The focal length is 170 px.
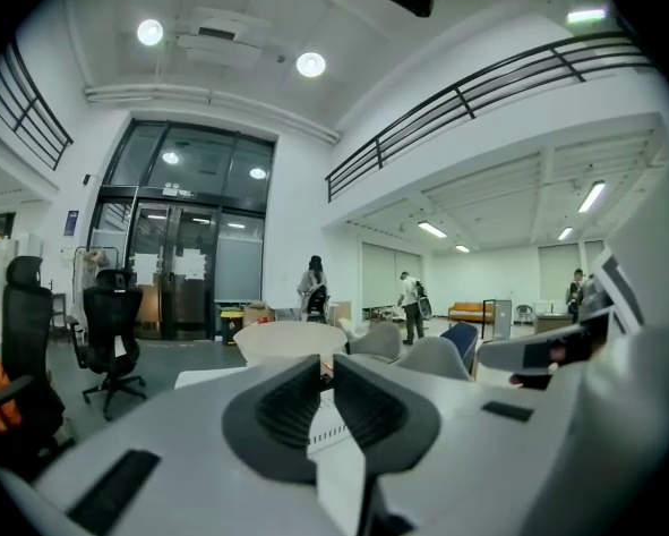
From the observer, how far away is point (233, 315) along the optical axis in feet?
8.116

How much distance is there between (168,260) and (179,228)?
0.583 meters

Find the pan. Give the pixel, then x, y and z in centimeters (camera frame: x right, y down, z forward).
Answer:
[290, 343], at (-13.6, 23.7, 49.4)

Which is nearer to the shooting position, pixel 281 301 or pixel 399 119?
pixel 399 119

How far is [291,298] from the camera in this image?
3.099 m

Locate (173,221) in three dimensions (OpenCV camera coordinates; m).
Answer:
(-2.771, -0.821, 2.216)

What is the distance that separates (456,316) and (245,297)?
608.1cm

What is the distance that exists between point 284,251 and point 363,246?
208.0cm

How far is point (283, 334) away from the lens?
0.502m

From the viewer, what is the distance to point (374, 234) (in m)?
4.387

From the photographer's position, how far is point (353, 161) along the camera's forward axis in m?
3.056

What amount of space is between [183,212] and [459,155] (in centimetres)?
404.1

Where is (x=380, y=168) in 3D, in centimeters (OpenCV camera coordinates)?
(73.1, -155.3, 240.7)

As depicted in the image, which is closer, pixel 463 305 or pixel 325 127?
pixel 325 127

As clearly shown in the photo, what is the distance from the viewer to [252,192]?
3.084m

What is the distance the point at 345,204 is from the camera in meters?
2.875

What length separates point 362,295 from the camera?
13.660 ft
